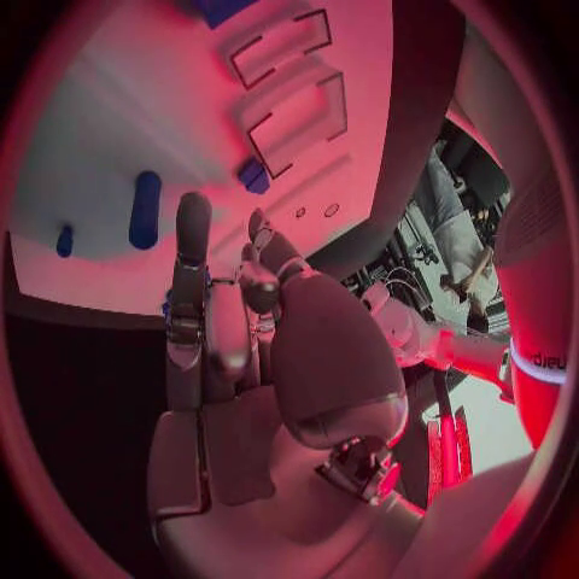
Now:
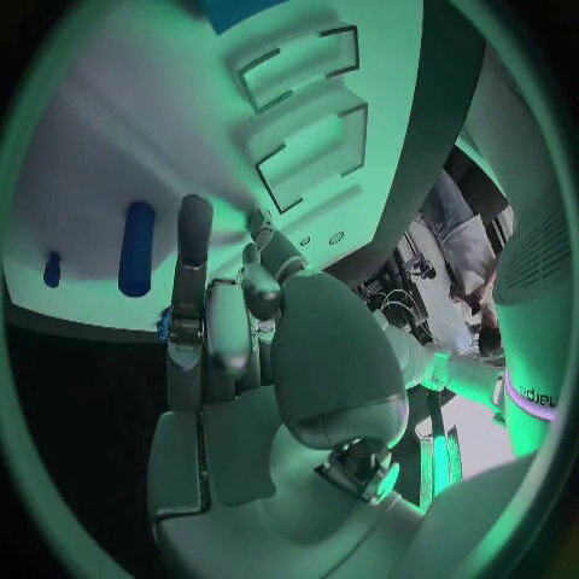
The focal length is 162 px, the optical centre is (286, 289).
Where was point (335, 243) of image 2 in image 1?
[331, 215]
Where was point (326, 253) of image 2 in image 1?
[323, 228]
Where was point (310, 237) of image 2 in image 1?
[305, 208]
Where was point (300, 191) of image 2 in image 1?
[290, 156]
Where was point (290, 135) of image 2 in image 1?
[276, 105]
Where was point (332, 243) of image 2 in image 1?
[327, 215]
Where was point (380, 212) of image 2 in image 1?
[374, 185]
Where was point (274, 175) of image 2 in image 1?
[265, 144]
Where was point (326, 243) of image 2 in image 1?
[321, 215]
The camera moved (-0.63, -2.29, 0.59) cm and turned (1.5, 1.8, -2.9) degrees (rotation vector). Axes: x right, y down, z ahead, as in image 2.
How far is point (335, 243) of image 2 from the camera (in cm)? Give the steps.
Match in image 1: (331, 215)
Lens distortion: too large to triangulate
Estimated depth ~ 21.5 cm
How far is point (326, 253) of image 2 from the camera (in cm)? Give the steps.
Match in image 1: (323, 228)
Lens distortion: too large to triangulate
Estimated depth ~ 23.3 cm
